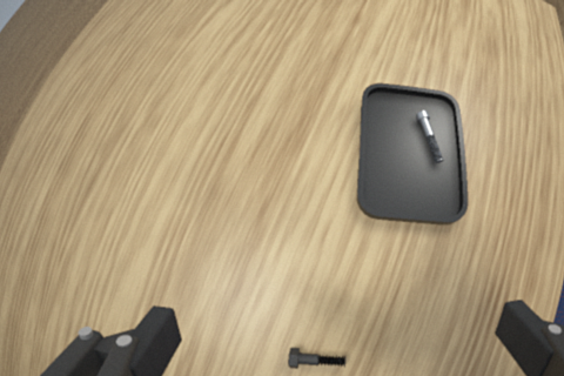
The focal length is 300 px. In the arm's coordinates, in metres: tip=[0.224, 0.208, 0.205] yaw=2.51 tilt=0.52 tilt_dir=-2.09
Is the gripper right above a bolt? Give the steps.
Bolt: pixel (313, 358)
Spot straight below the gripper: (339, 303)
Offset right in the picture ≈ -0.020 m
Offset up in the picture ≈ -0.043 m
Picture right, in the arm's axes = (cos(yaw), sin(yaw)) = (cos(2.51), sin(2.51)) = (-0.807, 0.590)
Picture up, in the arm's axes = (-sin(yaw), cos(yaw)) = (-0.590, -0.807)
Move = offset right × picture right + offset up × picture up = -0.020 × (-0.807, 0.590) + (-0.043) × (-0.590, -0.807) = (0.042, 0.023) m
Target = tip + move = (0.224, 0.208) + (0.042, 0.023) = (0.266, 0.231) m
Length of the move = √(0.042² + 0.023²) = 0.048 m
Lined up (within 0.02 m)? 0.048 ≥ 0.02, so no
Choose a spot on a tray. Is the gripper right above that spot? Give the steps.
Tray: pixel (408, 156)
Spot straight below the gripper: (339, 303)
Offset right in the picture ≈ 0.065 m
Offset up in the picture ≈ 0.124 m
Picture right, in the arm's axes = (cos(yaw), sin(yaw)) = (cos(2.51), sin(2.51)) = (-0.807, 0.590)
Picture up, in the arm's axes = (-sin(yaw), cos(yaw)) = (-0.590, -0.807)
Move = offset right × picture right + offset up × picture up = 0.065 × (-0.807, 0.590) + 0.124 × (-0.590, -0.807) = (-0.126, -0.062) m
Target = tip + move = (0.224, 0.208) + (-0.126, -0.062) = (0.098, 0.146) m
Length of the move = √((-0.126)² + (-0.062)²) = 0.140 m
Lined up (within 0.02 m)? 0.140 ≥ 0.02, so no
